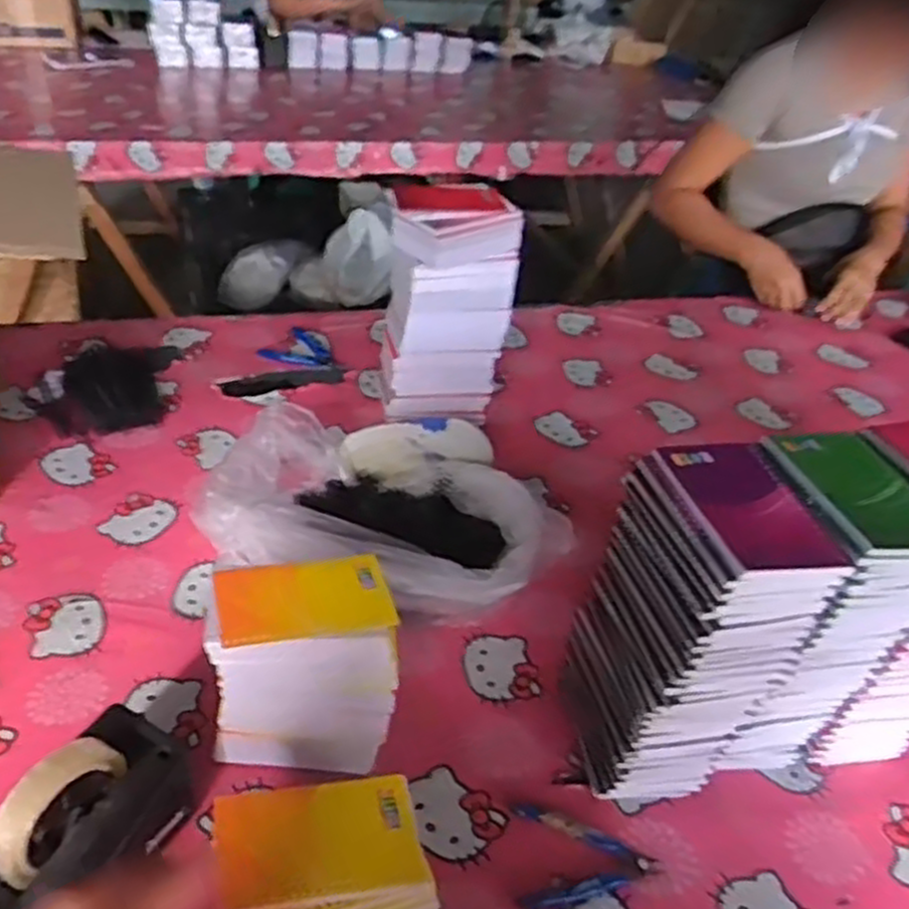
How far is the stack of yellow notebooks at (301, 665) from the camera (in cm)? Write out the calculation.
Endpoints: (314, 561), (314, 772)
True size ≈ 17.1 cm
Size in the image = 772 - 561 = 211 px
Focal length ≈ 810 px
Distance from the camera = focal length · true size / size in the image = 810 · 17.1 / 211 = 65.6 cm
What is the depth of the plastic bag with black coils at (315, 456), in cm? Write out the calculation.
Endpoints: (211, 472), (549, 566)
True size ≈ 37.8 cm
Size in the image = √((549 - 211)² + (566 - 472)²) = 351 px
Distance from the camera = focal length · true size / size in the image = 810 · 37.8 / 351 = 87.2 cm
